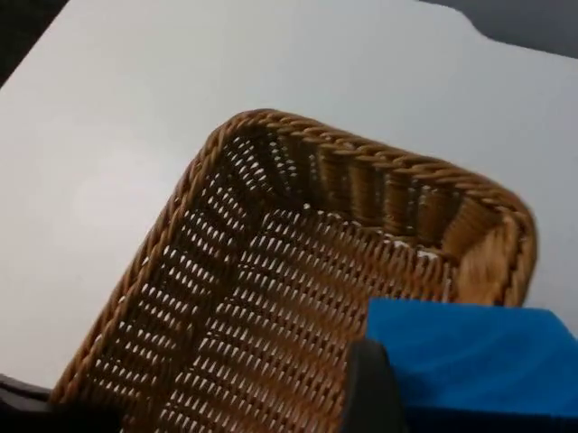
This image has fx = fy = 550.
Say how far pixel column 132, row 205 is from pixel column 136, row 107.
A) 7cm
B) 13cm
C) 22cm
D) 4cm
B) 13cm
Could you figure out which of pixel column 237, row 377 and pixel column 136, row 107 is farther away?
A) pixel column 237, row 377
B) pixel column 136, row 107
B) pixel column 136, row 107
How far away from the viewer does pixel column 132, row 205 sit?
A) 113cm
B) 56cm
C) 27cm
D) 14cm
B) 56cm
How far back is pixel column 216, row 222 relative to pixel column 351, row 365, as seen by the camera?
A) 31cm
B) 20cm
A) 31cm
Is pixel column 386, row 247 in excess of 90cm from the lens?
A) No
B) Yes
A) No
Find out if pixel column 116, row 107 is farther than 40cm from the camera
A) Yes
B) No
A) Yes
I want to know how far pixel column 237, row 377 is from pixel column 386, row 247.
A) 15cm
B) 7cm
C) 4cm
A) 15cm
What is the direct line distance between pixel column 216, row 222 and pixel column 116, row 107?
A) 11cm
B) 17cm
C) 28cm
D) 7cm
C) 28cm
